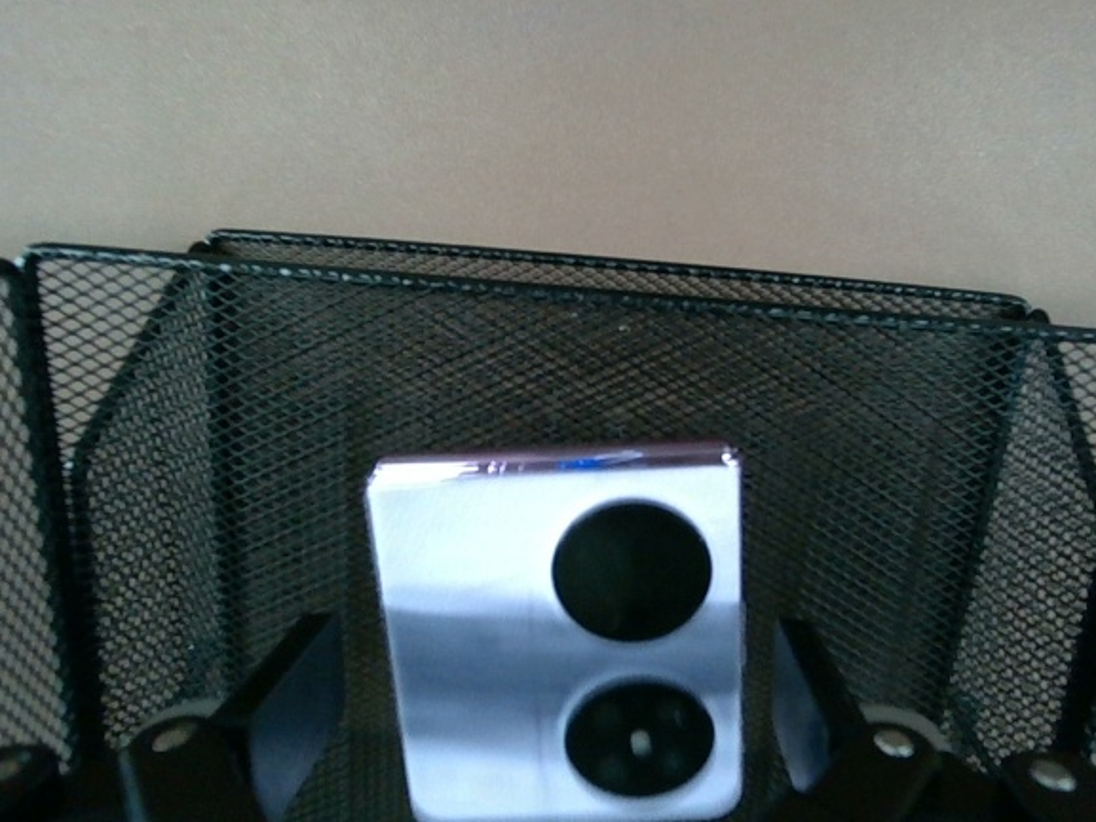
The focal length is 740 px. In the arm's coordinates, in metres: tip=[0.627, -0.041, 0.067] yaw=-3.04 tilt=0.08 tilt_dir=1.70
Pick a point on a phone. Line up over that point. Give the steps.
Phone: at (563, 644)
Spot straight below the gripper: (564, 636)
Error right in the picture ≈ 0.001 m
Error up in the picture ≈ 0.014 m
Picture right, in the arm's axes = (cos(yaw), sin(yaw)) = (cos(-3.04), sin(-3.04)) = (-0.995, -0.101)
Picture up, in the arm's axes = (-sin(yaw), cos(yaw)) = (0.101, -0.995)
Move = error right × picture right + error up × picture up = 0.001 × (-0.995, -0.101) + 0.014 × (0.101, -0.995) = (0.000, -0.014) m
Goal = tip + move = (0.627, -0.041) + (0.000, -0.014) = (0.627, -0.055) m
Length of the move = √(0.000² + (-0.014)²) = 0.014 m
Already lined up (within 0.02 m)? 0.014 < 0.02, so yes
